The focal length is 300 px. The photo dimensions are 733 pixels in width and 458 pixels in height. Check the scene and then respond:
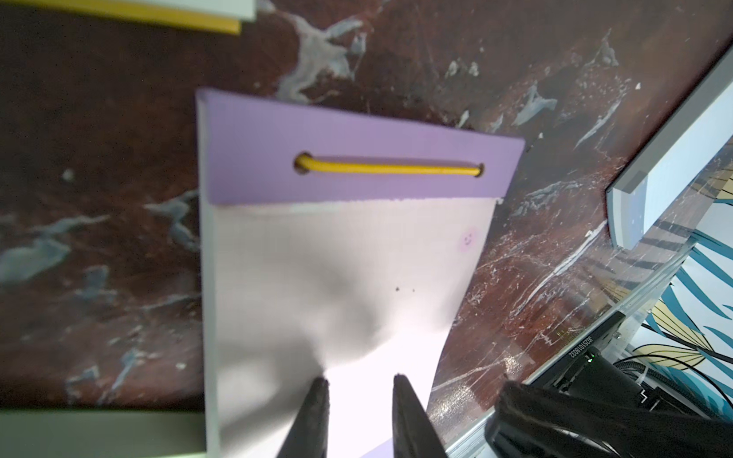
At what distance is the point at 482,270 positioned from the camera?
0.538 feet

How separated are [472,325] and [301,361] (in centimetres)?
13.9

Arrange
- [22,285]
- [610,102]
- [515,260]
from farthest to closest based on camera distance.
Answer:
[515,260] > [610,102] > [22,285]

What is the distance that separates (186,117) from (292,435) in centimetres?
7.1

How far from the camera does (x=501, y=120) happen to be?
4.46 inches

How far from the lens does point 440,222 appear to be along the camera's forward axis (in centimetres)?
9.7

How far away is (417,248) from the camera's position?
3.75 inches

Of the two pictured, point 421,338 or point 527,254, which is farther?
point 527,254

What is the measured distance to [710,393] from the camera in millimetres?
571

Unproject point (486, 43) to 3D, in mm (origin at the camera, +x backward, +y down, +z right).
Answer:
(-92, -54, 38)

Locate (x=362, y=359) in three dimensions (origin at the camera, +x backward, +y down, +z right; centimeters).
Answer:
(-10.3, 4.2, -0.2)

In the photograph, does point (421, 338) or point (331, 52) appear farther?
point (421, 338)

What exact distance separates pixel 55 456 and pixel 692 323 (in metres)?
0.830

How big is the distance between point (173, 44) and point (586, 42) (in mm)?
143

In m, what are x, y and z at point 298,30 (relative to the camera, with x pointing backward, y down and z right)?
(-0.064, -0.041, -0.015)

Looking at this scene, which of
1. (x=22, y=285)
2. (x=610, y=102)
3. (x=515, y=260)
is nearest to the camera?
(x=22, y=285)

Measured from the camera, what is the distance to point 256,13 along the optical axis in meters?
0.059

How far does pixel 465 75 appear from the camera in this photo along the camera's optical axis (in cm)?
9.4

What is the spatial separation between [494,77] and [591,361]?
1.436ft

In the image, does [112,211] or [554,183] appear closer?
[112,211]

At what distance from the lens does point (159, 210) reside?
0.067 m

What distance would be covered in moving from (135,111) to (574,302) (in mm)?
353

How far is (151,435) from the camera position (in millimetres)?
85
